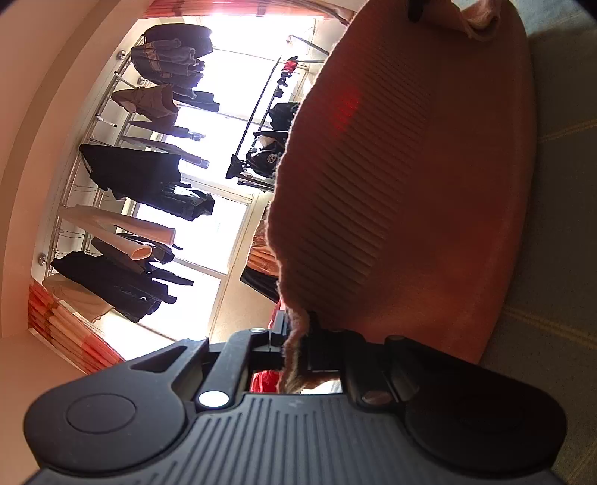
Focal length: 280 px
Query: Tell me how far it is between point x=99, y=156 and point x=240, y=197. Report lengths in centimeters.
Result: 140.5 centimeters
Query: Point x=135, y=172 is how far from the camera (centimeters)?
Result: 157.9 centimeters
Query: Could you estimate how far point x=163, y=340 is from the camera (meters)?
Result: 2.516 meters
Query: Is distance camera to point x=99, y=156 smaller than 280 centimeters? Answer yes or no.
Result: yes
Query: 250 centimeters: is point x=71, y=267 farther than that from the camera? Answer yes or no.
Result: no
